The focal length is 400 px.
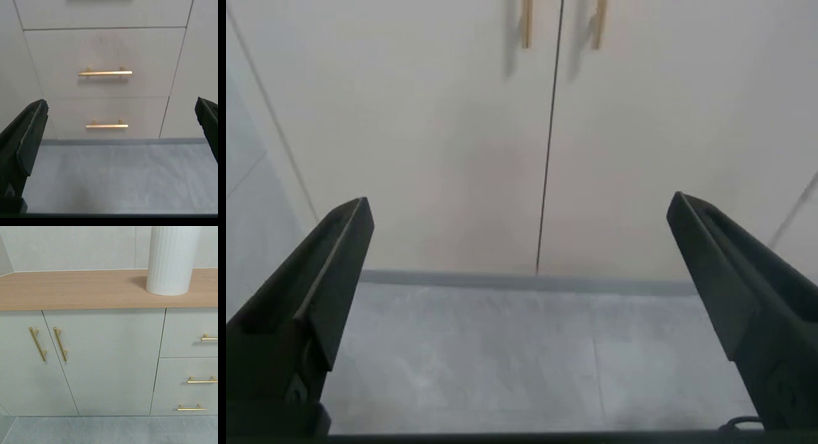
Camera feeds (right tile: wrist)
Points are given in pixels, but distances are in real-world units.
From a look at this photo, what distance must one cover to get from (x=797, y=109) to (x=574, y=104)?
0.304 meters

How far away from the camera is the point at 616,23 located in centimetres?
49.3

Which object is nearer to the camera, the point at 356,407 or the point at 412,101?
the point at 412,101

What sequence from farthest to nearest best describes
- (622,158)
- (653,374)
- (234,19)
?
(653,374), (622,158), (234,19)

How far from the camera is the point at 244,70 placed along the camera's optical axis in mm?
521

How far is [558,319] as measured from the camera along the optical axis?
905 mm

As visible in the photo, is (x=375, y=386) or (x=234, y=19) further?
(x=375, y=386)

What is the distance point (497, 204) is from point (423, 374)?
1.264 ft

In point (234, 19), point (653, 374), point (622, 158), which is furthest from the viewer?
point (653, 374)

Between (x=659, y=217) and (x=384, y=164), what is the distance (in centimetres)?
47.8

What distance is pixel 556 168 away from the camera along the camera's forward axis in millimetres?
651

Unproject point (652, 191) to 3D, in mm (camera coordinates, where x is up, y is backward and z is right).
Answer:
(51, -685, 214)

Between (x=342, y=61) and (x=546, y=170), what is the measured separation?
0.334m

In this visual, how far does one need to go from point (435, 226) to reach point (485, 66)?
1.051 feet

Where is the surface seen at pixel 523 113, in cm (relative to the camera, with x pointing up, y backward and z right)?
(15.6, -57.8, 0.2)

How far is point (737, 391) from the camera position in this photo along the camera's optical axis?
806mm

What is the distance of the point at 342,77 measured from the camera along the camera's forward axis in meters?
0.533

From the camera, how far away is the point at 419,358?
825 mm

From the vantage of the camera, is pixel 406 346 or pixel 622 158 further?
pixel 406 346

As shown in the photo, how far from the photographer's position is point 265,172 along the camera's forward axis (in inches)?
24.26

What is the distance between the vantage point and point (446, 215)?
720 mm

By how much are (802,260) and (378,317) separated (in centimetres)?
87.3

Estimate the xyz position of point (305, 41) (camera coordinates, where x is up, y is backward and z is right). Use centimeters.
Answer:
(23.2, -49.7, -27.7)
